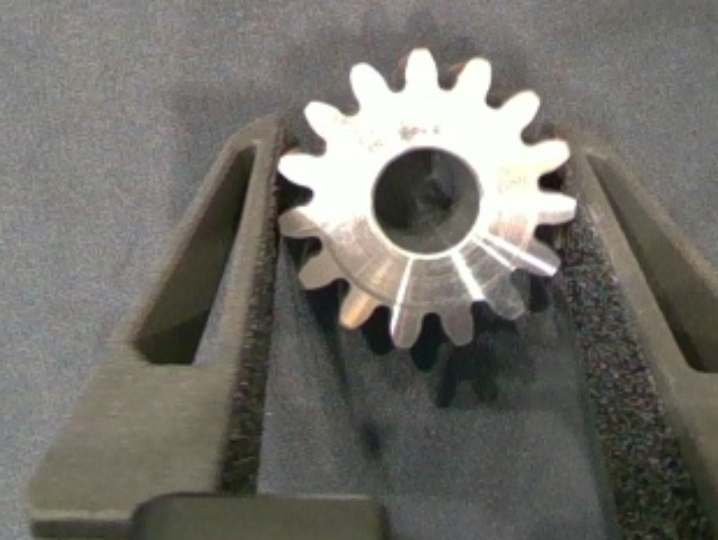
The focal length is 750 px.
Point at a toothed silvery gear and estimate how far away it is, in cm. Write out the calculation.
Pixel: (427, 209)
Edges: (420, 49), (431, 311)
Apparent span = √((431 - 420)² + (311 - 49)²) = 262 px
Real span ≈ 3.8 cm
Depth = focal length · real span / apparent span = 750 · 3.8 / 262 = 10.9 cm
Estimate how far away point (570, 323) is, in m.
0.128
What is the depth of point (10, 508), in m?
0.125
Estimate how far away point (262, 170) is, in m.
0.106
